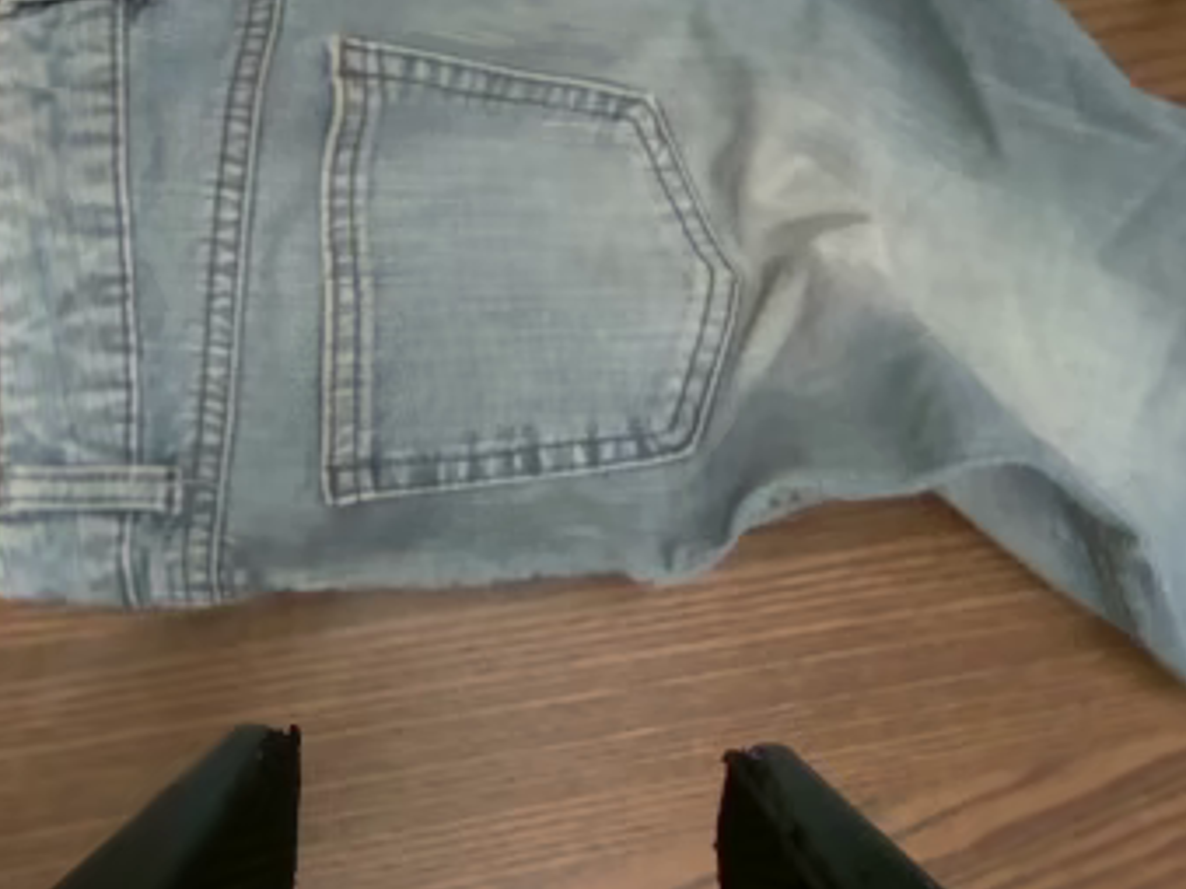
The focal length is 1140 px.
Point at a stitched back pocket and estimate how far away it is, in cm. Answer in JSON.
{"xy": [533, 288], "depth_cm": 36.0}
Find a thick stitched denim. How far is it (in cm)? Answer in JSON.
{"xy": [589, 208], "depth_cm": 36.6}
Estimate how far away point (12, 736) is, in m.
0.32
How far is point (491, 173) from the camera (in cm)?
36.2
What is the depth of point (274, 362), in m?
0.34
